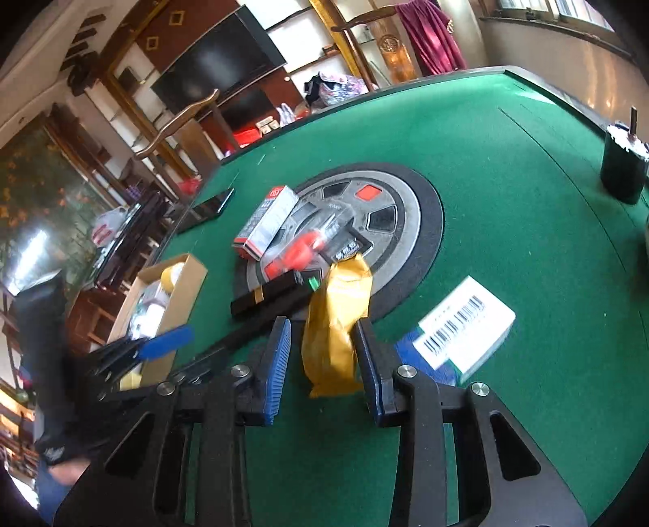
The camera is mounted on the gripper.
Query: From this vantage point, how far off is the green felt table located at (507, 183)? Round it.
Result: ~17 centimeters
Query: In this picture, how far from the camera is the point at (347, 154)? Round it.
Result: ~33 centimeters
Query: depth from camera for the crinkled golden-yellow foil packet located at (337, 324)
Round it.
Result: ~12 centimeters
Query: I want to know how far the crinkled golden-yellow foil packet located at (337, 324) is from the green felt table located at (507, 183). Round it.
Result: ~20 centimeters
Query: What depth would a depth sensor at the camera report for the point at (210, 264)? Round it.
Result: ~33 centimeters
